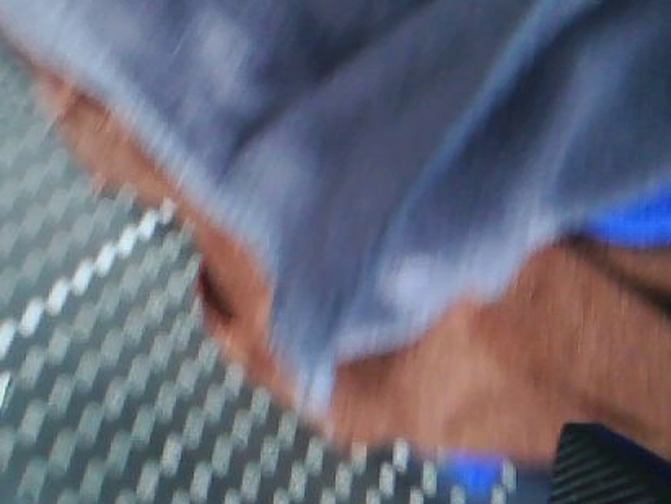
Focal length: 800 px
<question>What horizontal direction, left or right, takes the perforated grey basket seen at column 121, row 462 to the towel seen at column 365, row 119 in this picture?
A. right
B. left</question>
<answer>A</answer>
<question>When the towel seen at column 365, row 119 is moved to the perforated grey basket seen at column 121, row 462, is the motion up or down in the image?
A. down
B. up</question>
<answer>A</answer>
